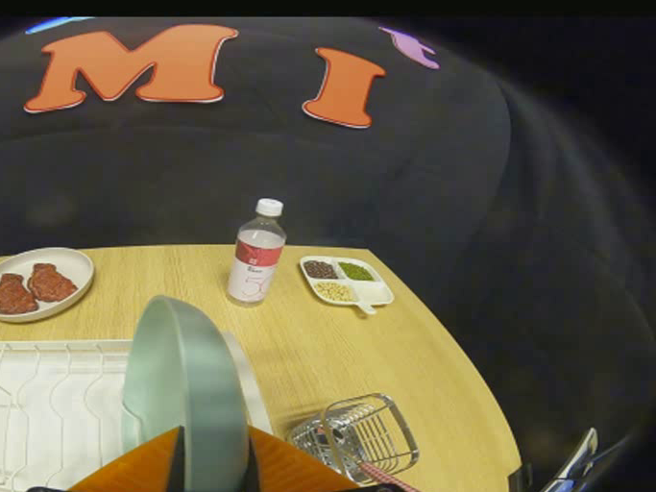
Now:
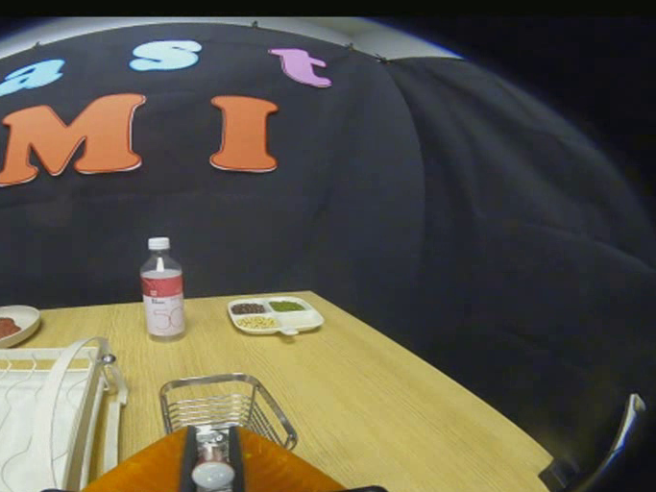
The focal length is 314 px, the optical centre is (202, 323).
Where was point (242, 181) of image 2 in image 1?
[332, 131]
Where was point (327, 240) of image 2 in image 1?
[397, 203]
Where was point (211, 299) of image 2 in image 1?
hidden
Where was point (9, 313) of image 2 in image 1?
[48, 257]
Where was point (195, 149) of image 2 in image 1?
[287, 92]
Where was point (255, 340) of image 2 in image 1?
[332, 311]
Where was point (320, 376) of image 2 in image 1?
[391, 364]
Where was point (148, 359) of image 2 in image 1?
[233, 326]
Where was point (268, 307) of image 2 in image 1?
[339, 271]
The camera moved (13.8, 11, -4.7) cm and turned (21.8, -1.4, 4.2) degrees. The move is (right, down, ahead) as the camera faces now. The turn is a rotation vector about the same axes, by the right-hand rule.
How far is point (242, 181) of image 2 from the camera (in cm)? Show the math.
Match in image 1: (332, 131)
Lens distortion: too large to triangulate
Estimated depth ≈ 58.5 cm
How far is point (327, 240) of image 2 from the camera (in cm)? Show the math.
Match in image 1: (397, 203)
Lens distortion: too large to triangulate
Estimated depth ≈ 66.0 cm
